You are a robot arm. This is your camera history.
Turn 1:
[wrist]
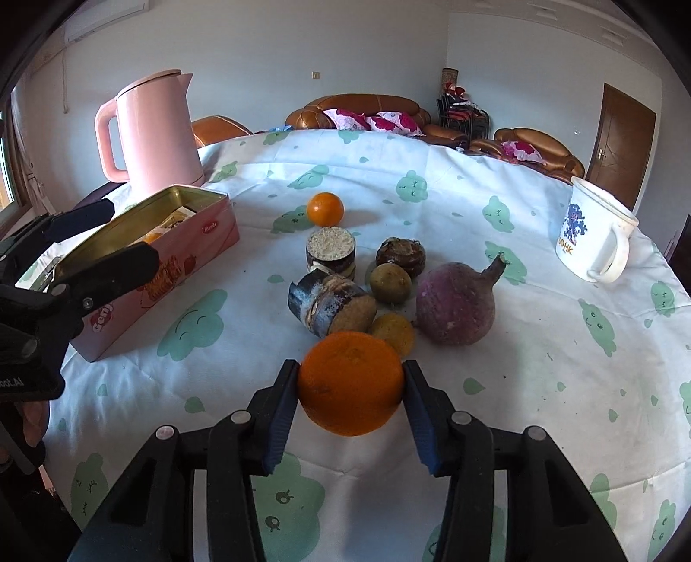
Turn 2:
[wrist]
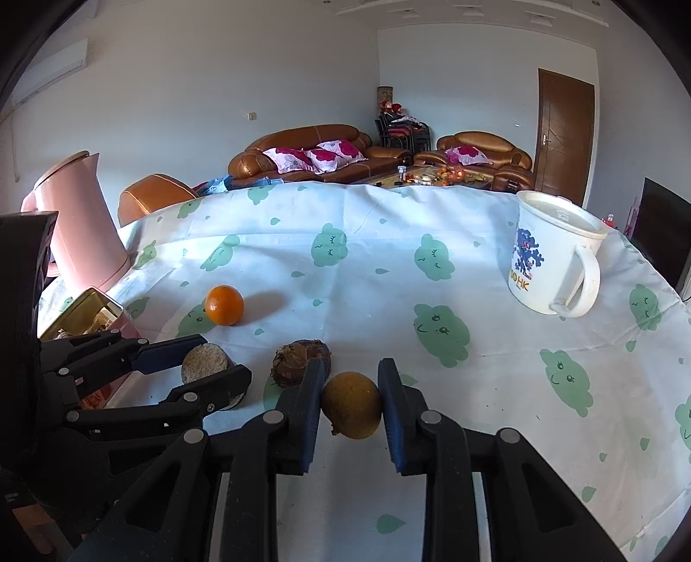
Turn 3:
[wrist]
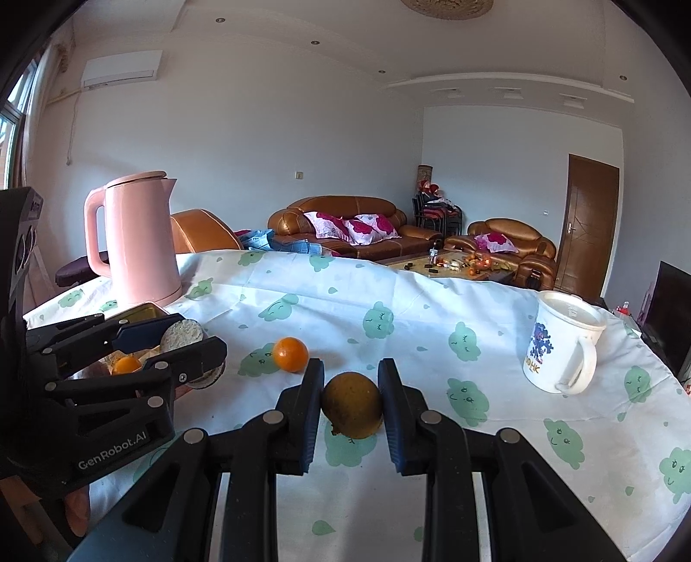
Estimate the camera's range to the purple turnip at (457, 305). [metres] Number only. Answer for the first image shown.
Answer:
0.133
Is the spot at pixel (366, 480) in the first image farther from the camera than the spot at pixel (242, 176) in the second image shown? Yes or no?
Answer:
No
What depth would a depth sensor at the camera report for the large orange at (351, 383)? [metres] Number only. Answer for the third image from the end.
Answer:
0.096
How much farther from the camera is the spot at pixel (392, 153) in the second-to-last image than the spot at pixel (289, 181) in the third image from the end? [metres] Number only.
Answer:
2.613
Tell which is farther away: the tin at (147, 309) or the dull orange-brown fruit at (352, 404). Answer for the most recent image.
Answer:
tin
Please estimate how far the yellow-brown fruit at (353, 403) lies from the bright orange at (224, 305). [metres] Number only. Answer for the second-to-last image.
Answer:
0.155
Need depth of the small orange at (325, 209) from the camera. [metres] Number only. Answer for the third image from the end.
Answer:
0.242
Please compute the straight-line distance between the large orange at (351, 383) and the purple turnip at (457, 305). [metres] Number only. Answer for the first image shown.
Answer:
0.074
